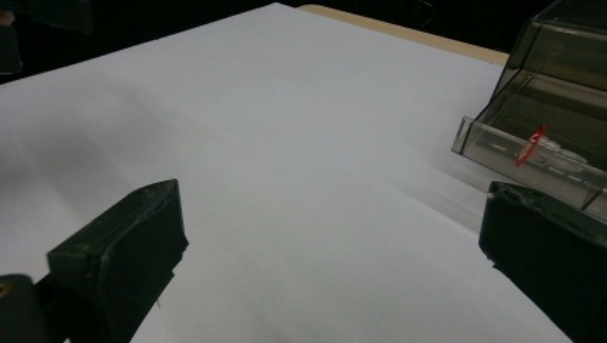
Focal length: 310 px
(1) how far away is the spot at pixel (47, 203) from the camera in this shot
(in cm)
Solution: 23.6 centimeters
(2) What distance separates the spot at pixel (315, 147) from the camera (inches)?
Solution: 10.9 inches
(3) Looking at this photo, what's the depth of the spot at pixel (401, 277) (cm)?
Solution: 18.5 centimeters
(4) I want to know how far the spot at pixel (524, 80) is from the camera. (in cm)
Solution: 22.2 centimeters
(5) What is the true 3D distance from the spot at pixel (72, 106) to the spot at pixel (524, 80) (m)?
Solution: 0.429 meters
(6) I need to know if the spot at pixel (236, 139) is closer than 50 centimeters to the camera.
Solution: Yes
